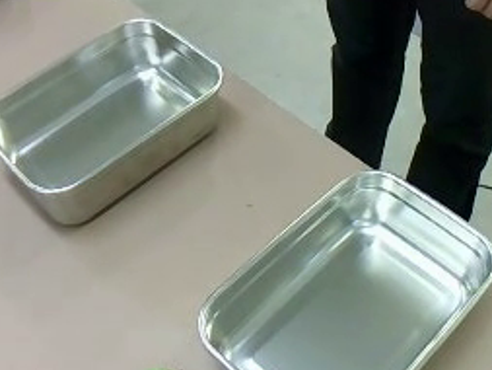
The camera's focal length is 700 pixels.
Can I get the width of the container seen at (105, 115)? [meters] 0.187 metres
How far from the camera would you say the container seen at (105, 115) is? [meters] 0.595 metres
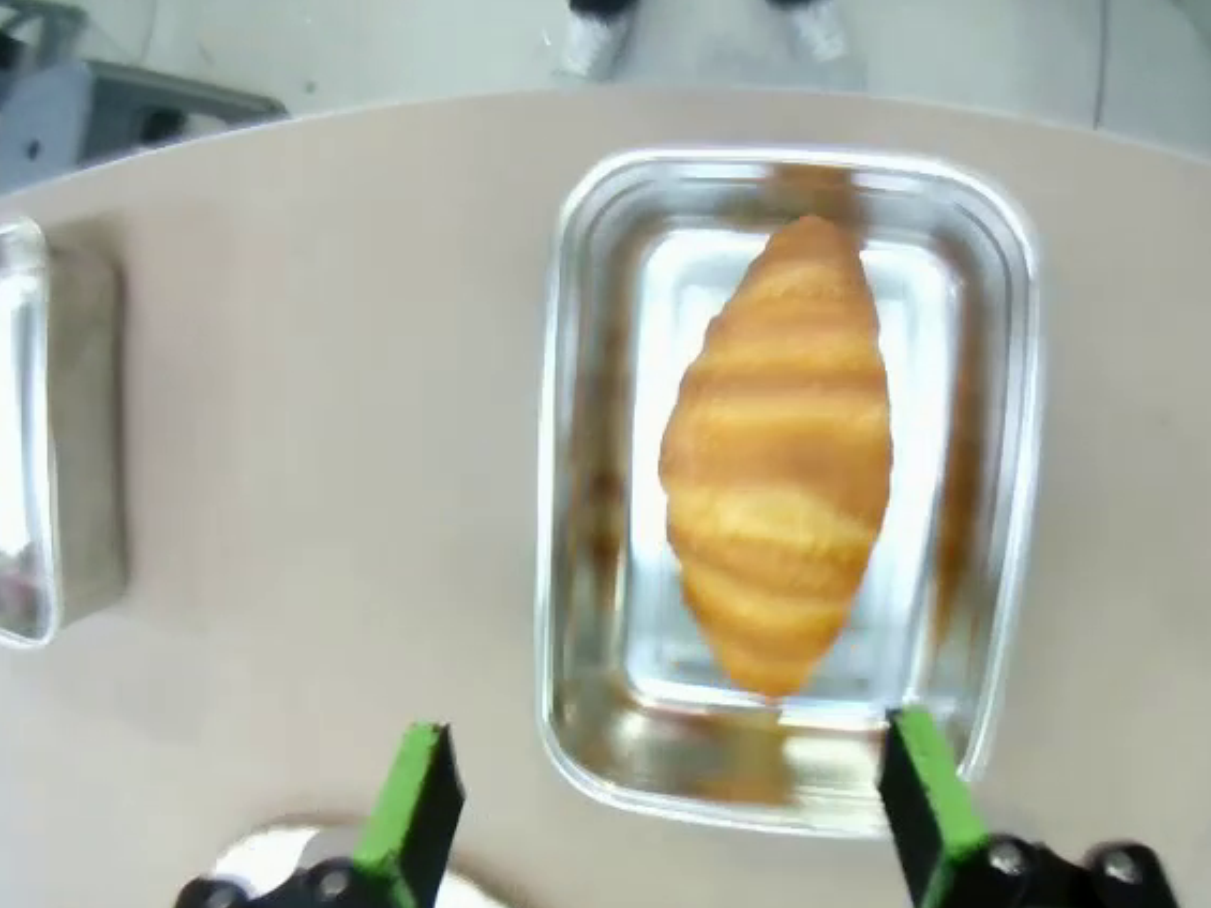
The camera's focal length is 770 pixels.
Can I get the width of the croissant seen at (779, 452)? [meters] 0.064 metres
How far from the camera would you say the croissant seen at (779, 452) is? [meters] 0.201 metres
